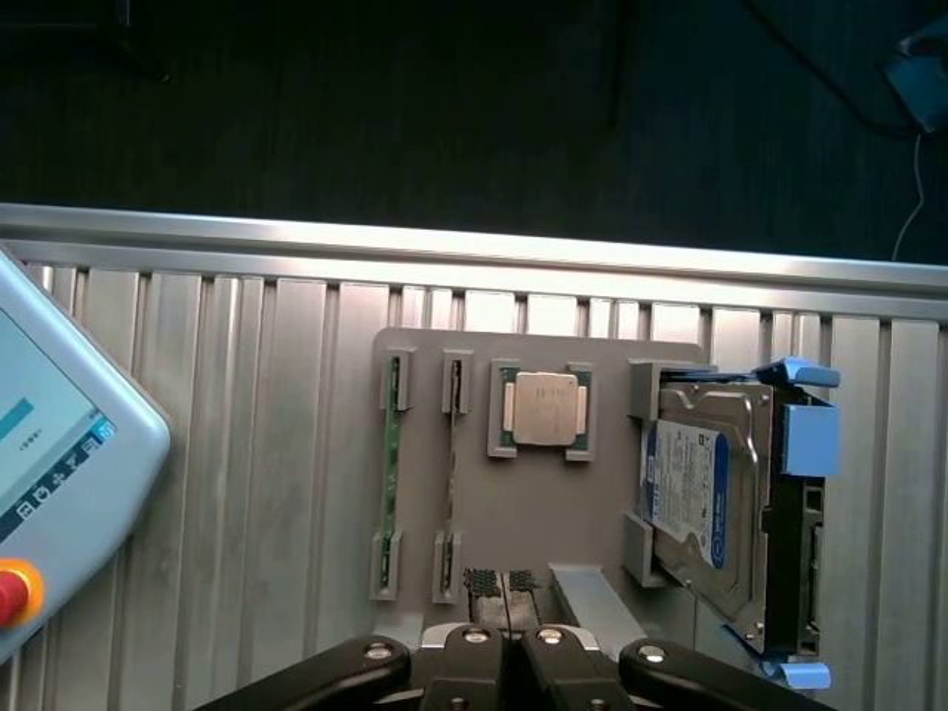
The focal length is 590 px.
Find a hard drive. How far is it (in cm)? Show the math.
Location: (735, 522)
Endpoints: (727, 624), (735, 383)
Apparent size = sqrt((735 - 727)^2 + (624 - 383)^2) = 241 px
True size ≈ 10.1 cm
Depth = focal length * true size / apparent size = 590 * 10.1 / 241 = 24.7 cm
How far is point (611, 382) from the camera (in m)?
0.365
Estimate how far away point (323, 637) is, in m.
0.361
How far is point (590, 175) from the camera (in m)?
1.237
